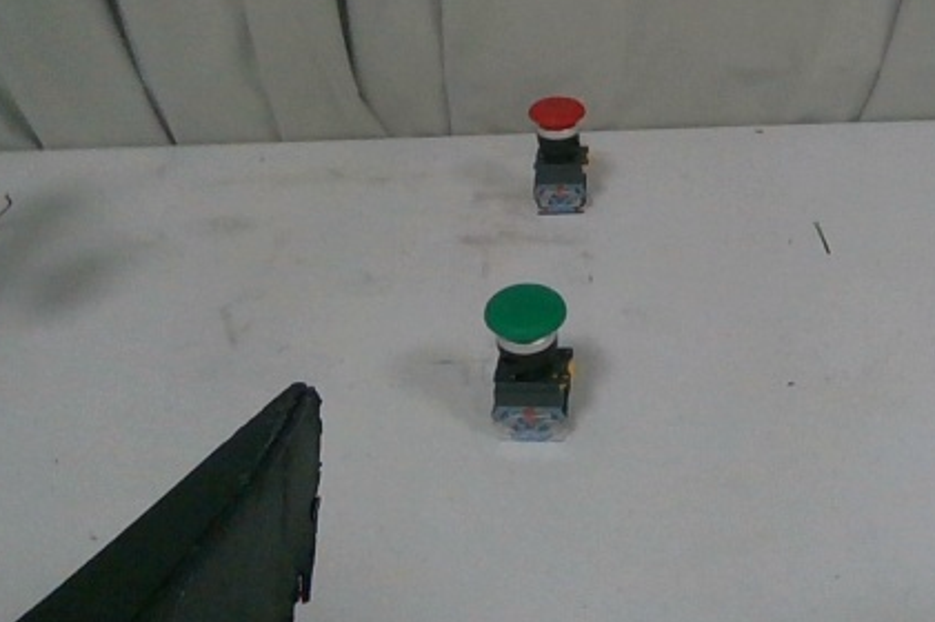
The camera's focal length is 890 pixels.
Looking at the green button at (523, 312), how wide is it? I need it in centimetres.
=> about 3.8 cm
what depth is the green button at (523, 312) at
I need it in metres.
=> about 0.417 m
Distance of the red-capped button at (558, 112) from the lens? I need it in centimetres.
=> about 58.9 cm
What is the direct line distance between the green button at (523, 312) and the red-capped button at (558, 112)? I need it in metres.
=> about 0.204 m
